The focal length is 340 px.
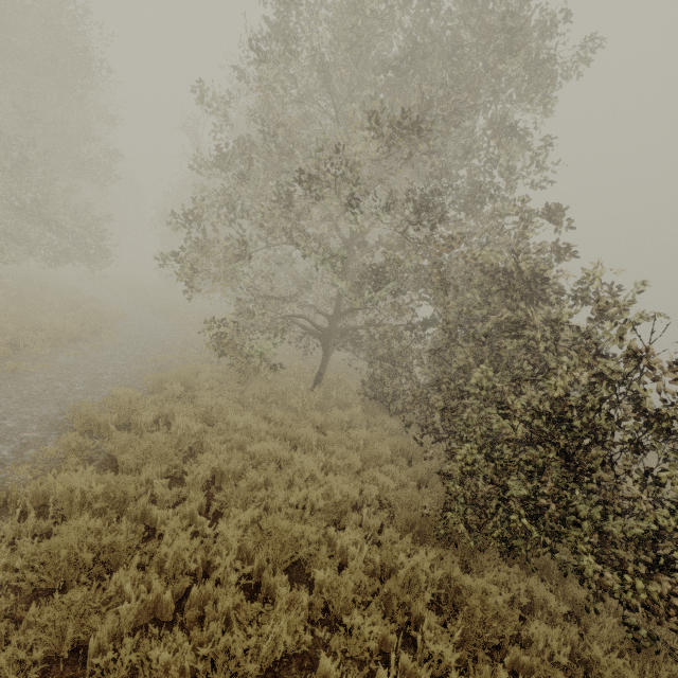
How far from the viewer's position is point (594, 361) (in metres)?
4.48

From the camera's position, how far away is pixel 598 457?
392 cm

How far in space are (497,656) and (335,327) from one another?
872 centimetres

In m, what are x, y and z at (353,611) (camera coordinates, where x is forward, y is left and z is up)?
(3.89, -0.16, -3.13)

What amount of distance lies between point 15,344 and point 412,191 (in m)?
12.3

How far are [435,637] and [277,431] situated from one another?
4.98 m

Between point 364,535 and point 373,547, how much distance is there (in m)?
0.68

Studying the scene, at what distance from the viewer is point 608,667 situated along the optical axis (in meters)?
3.58

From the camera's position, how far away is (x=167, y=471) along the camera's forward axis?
5871mm

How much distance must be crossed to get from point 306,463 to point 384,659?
3.01 metres

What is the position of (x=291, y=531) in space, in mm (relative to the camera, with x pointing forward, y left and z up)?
(4402, 612, -2497)

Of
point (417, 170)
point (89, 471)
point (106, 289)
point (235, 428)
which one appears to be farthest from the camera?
point (106, 289)

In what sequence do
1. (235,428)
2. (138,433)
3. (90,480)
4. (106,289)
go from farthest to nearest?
1. (106,289)
2. (235,428)
3. (138,433)
4. (90,480)

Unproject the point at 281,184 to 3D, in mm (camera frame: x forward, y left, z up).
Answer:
(7699, 1311, 3501)

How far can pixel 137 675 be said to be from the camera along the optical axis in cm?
304

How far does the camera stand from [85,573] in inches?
148

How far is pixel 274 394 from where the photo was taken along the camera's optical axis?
1020cm

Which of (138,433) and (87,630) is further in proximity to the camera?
(138,433)

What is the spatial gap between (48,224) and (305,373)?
1205cm

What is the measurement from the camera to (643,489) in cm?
396

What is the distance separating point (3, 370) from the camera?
8.23 metres

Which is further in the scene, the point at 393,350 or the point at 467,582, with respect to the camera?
the point at 393,350

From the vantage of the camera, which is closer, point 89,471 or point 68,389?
point 89,471
